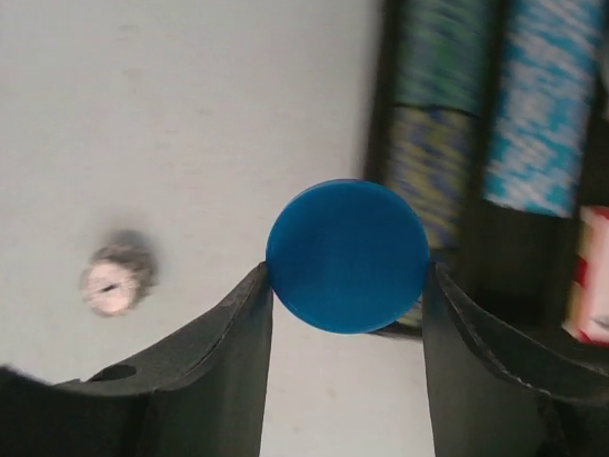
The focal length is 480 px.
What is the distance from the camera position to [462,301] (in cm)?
11.0

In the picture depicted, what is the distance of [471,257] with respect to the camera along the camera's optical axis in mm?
243

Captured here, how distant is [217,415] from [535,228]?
20.6cm

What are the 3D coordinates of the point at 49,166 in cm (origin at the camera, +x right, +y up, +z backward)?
(-18.0, 4.4, -36.0)

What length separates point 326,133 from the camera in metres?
0.308

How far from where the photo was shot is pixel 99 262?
1.080 ft

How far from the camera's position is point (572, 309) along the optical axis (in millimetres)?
231

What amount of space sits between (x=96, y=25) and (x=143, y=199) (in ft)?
0.398

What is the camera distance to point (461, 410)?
0.089 m

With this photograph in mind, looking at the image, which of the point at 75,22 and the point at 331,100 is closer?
the point at 331,100

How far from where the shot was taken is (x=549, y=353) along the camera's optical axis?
80 millimetres

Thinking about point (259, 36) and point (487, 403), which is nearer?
point (487, 403)

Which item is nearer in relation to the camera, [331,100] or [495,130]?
[495,130]

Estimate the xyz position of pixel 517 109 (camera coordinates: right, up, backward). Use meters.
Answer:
(0.101, 0.057, -0.218)

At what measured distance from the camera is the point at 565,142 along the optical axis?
0.700ft

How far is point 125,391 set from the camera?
0.212ft

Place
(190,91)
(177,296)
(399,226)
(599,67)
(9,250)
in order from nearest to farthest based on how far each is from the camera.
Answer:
1. (399,226)
2. (599,67)
3. (190,91)
4. (177,296)
5. (9,250)

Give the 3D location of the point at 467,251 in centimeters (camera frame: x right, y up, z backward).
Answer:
(8.5, -1.2, -24.3)

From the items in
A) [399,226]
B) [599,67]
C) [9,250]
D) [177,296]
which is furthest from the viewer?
[9,250]

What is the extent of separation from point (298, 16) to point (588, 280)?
22.9cm

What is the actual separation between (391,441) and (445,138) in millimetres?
214

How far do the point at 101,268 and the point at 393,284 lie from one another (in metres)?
0.244

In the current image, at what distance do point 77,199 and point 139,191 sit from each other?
0.049 metres
